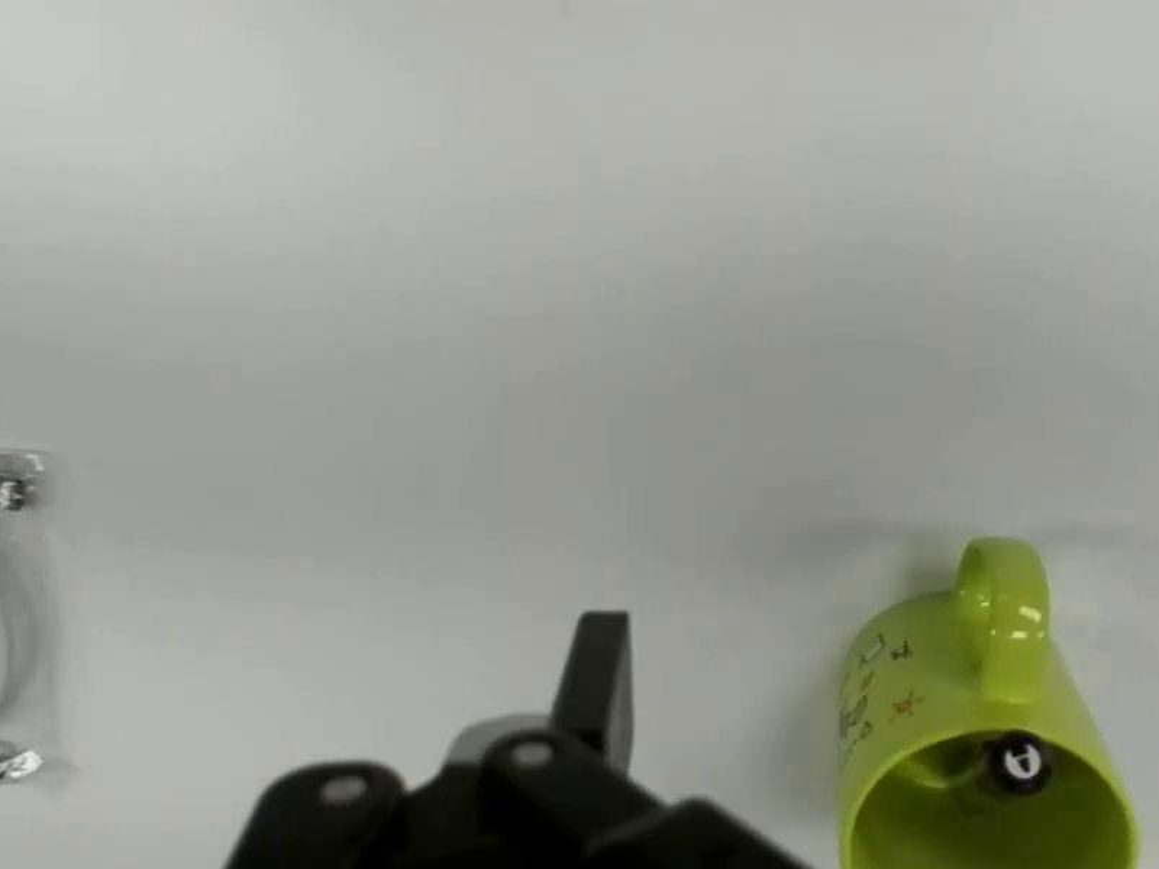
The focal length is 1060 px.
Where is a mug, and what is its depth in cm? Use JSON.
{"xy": [984, 755], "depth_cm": 27.5}
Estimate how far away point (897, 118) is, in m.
0.326
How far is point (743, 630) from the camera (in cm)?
39.5
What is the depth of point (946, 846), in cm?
35.9
